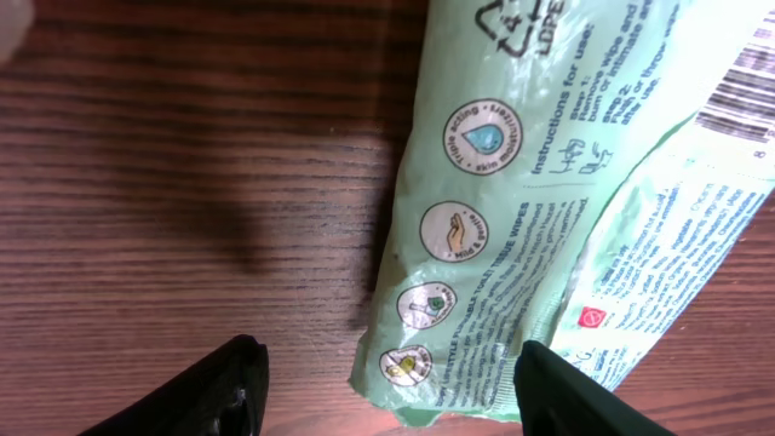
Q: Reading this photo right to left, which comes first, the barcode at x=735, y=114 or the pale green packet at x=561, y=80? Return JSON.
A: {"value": "the barcode"}
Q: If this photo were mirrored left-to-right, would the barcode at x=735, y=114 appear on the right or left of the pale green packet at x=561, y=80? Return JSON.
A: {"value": "left"}
